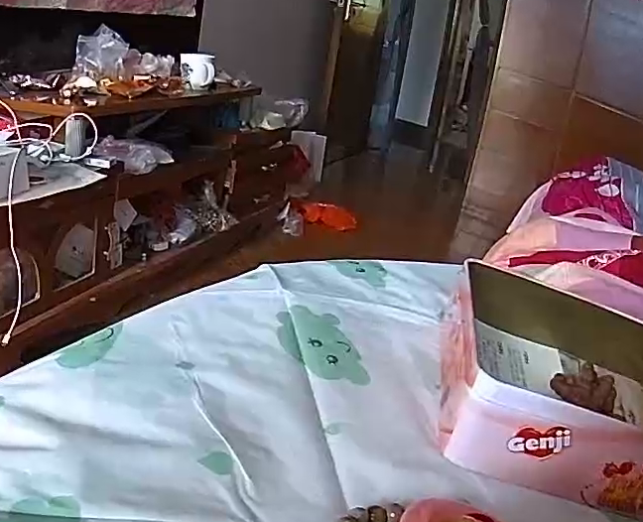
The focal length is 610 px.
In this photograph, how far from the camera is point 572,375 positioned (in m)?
0.343

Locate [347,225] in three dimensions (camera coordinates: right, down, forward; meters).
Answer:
(0.109, -0.145, 2.504)

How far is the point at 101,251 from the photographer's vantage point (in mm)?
1380

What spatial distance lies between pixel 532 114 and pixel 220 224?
1951 millimetres

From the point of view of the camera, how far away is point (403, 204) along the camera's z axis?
3144 millimetres

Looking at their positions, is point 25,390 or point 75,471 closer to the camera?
point 75,471

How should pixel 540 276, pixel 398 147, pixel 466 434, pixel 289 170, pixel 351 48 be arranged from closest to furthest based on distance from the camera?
pixel 466 434, pixel 540 276, pixel 289 170, pixel 351 48, pixel 398 147

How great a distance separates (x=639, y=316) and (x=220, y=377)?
56.3 centimetres

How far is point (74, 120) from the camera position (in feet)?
3.872

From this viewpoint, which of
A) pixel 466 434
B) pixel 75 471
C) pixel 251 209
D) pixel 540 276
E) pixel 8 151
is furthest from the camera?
pixel 251 209

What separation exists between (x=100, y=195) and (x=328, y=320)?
1.087m

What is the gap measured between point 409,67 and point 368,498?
173.26 inches

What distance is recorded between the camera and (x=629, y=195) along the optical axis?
1332mm

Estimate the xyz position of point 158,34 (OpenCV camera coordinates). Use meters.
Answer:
(-0.457, -0.712, 1.737)

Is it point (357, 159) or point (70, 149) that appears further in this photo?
point (357, 159)

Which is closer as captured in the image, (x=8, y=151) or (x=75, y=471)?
(x=75, y=471)

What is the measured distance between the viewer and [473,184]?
3254mm

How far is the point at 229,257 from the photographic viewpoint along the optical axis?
192.8 centimetres

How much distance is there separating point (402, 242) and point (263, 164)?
77.1 centimetres

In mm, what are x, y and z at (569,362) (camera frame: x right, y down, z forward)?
(171, 60, 391)

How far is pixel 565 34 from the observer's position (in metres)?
2.807

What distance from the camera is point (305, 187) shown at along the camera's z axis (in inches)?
111.41

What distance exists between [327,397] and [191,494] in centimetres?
10.0
